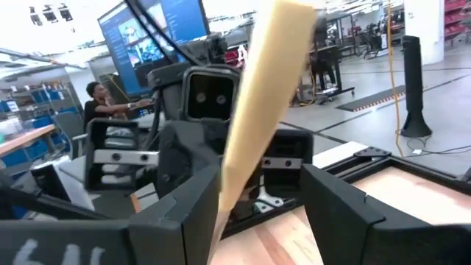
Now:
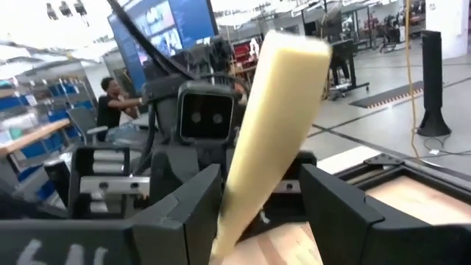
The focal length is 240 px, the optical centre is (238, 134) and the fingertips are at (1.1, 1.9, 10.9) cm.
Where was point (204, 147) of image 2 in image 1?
[209, 125]
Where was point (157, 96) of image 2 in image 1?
[164, 82]
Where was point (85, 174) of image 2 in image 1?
[98, 148]
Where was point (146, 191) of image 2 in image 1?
[155, 162]
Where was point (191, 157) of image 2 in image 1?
[197, 130]
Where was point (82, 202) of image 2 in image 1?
[96, 174]
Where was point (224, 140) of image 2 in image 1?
[226, 120]
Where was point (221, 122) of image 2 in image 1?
[224, 103]
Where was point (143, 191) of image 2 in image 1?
[152, 162]
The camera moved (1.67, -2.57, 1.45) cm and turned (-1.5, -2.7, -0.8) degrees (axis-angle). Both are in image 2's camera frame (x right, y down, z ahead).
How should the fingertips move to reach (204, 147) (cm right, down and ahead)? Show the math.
In image 1: (209, 125)
Lens distortion: small
Corrected for the turn = (209, 125) rotated by (1.5, 2.7, 0.8) degrees = (221, 118)
Disparity in y = 118 − 147 = -29 px
Pixels from centre = 118 − 134 = -16 px
Depth = (focal length × move down − pixels from centre × move ahead) / disparity = (240 × (-2.57) − (-16) × 1.45) / (-29) = (-616.8 − (-23.2)) / (-29) = -593.6 / (-29) = 20.5 cm
Right of the camera = (x − centre x) × depth / focal length = (204 − 238) × 20.5 / 240 = -2.9 cm
Down from the camera = (y − centre y) × depth / focal length = (147 − 134) × 20.5 / 240 = 1.1 cm
Offset = (right, down, depth) − fingertips = (-2.9, 1.1, 20.5) − (1.1, 1.9, 10.9) = (-4.0, -0.8, 9.6) cm
Between the fingers? no
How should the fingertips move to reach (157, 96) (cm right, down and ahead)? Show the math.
In image 1: (164, 82)
Lens distortion: small
Corrected for the turn = (164, 82) rotated by (1.5, 2.7, 0.8) degrees = (177, 75)
Disparity in y = 75 − 96 = -21 px
Pixels from centre = 75 − 134 = -59 px
Depth = (focal length × move down − pixels from centre × move ahead) / disparity = (240 × (-2.57) − (-59) × 1.45) / (-21) = (-616.8 − (-85.55)) / (-21) = -531.25 / (-21) = 25.3 cm
Right of the camera = (x − centre x) × depth / focal length = (157 − 238) × 25.3 / 240 = -8.5 cm
Down from the camera = (y − centre y) × depth / focal length = (96 − 134) × 25.3 / 240 = -4.0 cm
Offset = (right, down, depth) − fingertips = (-8.5, -4.0, 25.3) − (1.1, 1.9, 10.9) = (-9.6, -5.9, 14.4) cm
Between the fingers? no
